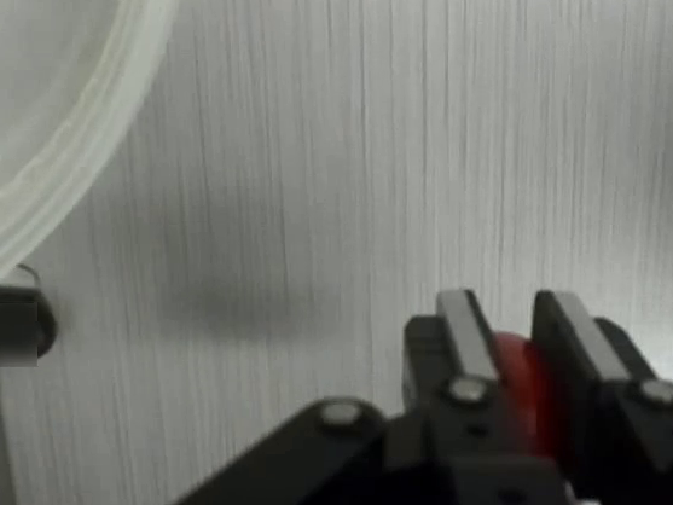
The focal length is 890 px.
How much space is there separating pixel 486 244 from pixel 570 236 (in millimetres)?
27

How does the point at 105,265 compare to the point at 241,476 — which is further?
the point at 105,265

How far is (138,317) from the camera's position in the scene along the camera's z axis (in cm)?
30.4

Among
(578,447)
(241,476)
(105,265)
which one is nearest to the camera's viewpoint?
(241,476)

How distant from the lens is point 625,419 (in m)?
0.124

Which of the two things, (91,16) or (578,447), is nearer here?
(578,447)

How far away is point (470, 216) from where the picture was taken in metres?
0.288

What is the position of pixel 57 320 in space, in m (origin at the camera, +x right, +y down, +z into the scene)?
(-0.096, 0.024, 0.307)

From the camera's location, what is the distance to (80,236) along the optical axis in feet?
0.979

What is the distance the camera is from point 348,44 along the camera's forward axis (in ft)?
0.908

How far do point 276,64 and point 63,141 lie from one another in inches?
2.82

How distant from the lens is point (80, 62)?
0.901 feet

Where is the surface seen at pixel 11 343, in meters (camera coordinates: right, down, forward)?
(-0.108, 0.030, 0.296)

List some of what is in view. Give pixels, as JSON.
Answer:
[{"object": "cup", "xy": [526, 381]}]

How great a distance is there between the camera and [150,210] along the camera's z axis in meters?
0.294

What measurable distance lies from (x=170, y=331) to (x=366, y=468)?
201 mm

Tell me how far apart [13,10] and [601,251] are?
0.200m

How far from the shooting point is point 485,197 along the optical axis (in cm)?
28.6
